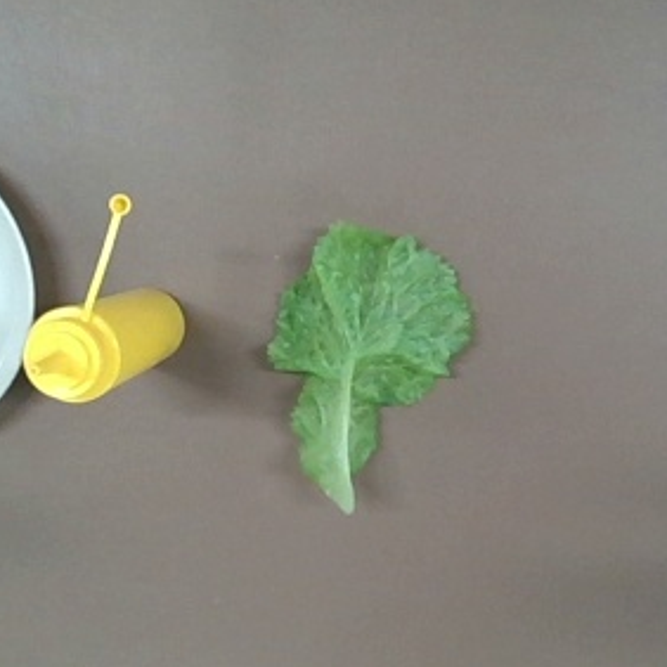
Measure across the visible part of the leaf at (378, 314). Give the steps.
True size ≈ 14.0 cm
Edge pixels: (295, 432), (425, 249)
Size in pixels = √((425 - 295)² + (432 - 249)²) = 224 px
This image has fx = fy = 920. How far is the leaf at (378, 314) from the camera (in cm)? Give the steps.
Distance from the camera = focal length · true size / size in pixels = 920 · 14.0 / 224 = 57.5 cm
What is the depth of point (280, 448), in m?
0.60
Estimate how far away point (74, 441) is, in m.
0.60
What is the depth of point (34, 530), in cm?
61.0
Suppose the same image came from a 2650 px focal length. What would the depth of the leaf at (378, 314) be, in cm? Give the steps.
Distance from the camera = focal length · true size / size in pixels = 2650 · 14.0 / 224 = 165.6 cm
